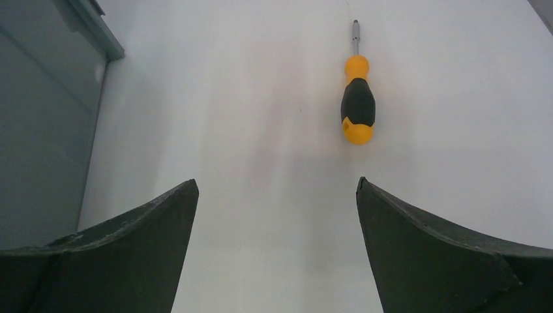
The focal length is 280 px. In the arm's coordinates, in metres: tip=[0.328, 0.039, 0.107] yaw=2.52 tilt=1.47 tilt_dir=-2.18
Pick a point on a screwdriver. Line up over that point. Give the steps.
Screwdriver: at (358, 100)
Going straight down, the gripper lands at: (292, 241)
Gap right in the image ≈ 0.067 m
Gap up in the image ≈ 0.118 m
Image right, in the arm's axes = (cos(yaw), sin(yaw)) = (cos(2.52), sin(2.52)) = (-0.813, 0.582)
Image up, in the arm's axes = (-sin(yaw), cos(yaw)) = (-0.582, -0.813)
Move = gap right × image right + gap up × image up = 0.067 × (-0.813, 0.582) + 0.118 × (-0.582, -0.813) = (-0.123, -0.057) m
Target = tip + move = (0.328, 0.039) + (-0.123, -0.057) = (0.205, -0.018) m
Length of the move = √((-0.123)² + (-0.057)²) = 0.136 m
Already lined up (within 0.02 m)? 0.136 ≥ 0.02, so no
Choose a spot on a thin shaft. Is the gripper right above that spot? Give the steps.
Thin shaft: at (356, 32)
Going straight down, the gripper lands at: (292, 241)
Gap right in the image ≈ 0.087 m
Gap up in the image ≈ 0.252 m
Image right, in the arm's axes = (cos(yaw), sin(yaw)) = (cos(2.52), sin(2.52)) = (-0.813, 0.582)
Image up, in the arm's axes = (-sin(yaw), cos(yaw)) = (-0.582, -0.813)
Move = gap right × image right + gap up × image up = 0.087 × (-0.813, 0.582) + 0.252 × (-0.582, -0.813) = (-0.217, -0.154) m
Target = tip + move = (0.328, 0.039) + (-0.217, -0.154) = (0.111, -0.115) m
Length of the move = √((-0.217)² + (-0.154)²) = 0.266 m
Lined up (within 0.02 m)? 0.266 ≥ 0.02, so no
